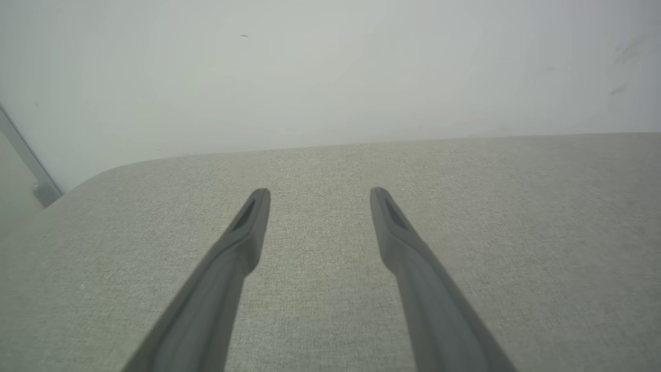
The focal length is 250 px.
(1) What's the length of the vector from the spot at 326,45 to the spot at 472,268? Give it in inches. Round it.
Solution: 19 in
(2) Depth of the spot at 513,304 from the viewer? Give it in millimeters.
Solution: 172 mm
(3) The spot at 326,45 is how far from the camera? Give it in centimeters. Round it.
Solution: 51 cm
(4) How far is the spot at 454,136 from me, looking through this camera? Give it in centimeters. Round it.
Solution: 63 cm
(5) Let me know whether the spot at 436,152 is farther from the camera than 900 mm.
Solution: no
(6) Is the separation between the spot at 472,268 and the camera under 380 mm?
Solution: yes
